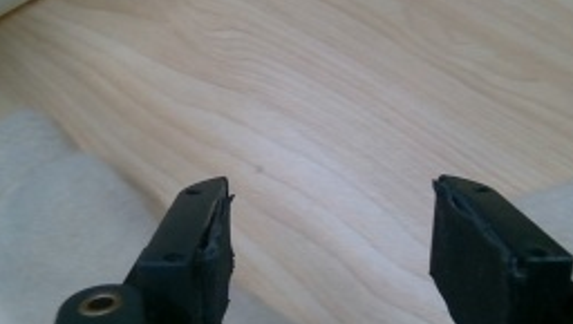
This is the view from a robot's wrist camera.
point (27,162)/point (527,21) farther from lens: point (527,21)
depth at point (74,170): 17 cm
point (171,305) distance from viewpoint: 7 cm
closest to lens, point (106,199) or point (97,94): point (106,199)
point (258,121) depth from viewpoint: 22 cm
